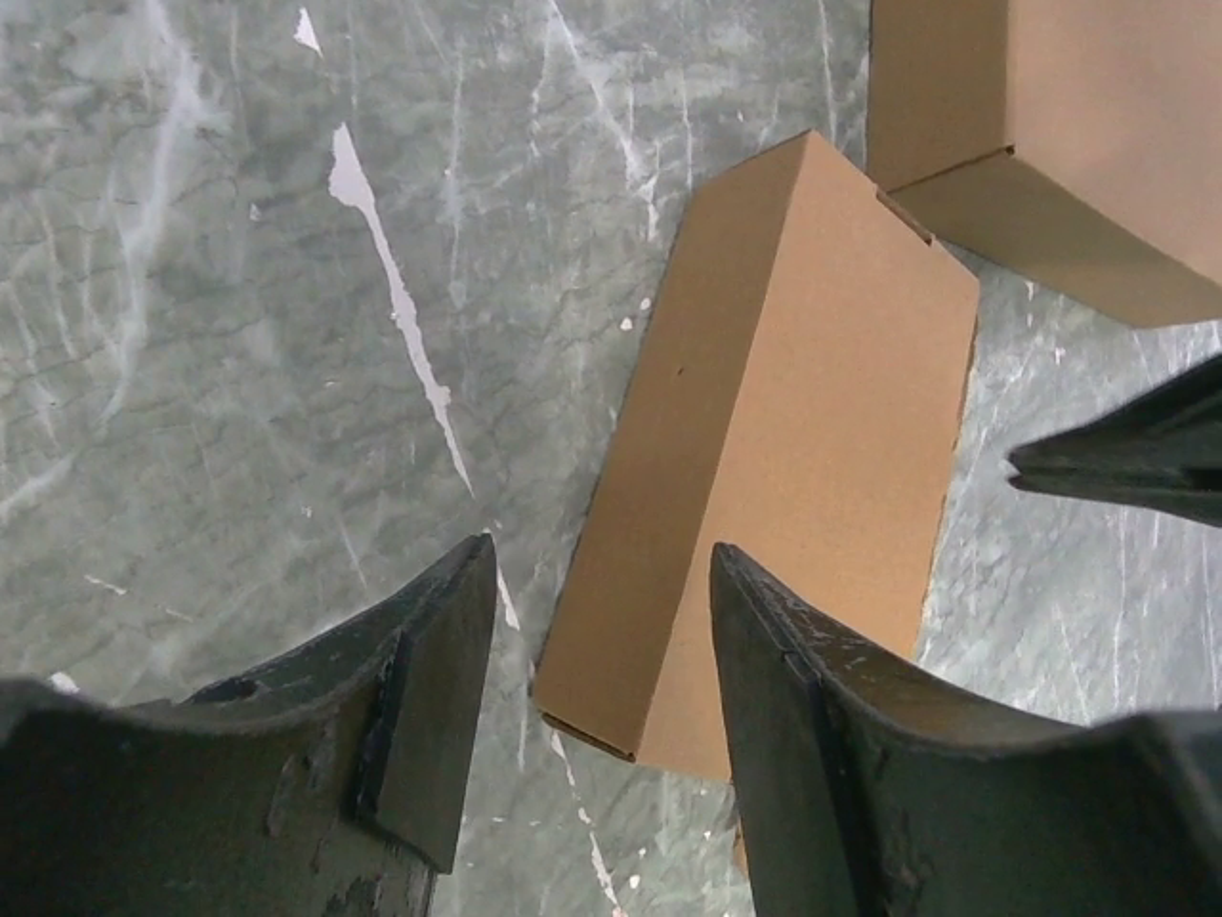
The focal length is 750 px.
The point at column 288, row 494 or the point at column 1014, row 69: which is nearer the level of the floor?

The point at column 288, row 494

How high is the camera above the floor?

19.6 cm

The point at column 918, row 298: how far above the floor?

5.4 cm

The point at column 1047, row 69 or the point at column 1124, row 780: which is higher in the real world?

The point at column 1124, row 780

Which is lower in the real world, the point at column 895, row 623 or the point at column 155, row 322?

The point at column 155, row 322

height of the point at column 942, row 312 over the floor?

5.4 cm

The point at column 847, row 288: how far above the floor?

5.4 cm

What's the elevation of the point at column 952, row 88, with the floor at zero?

3.9 cm

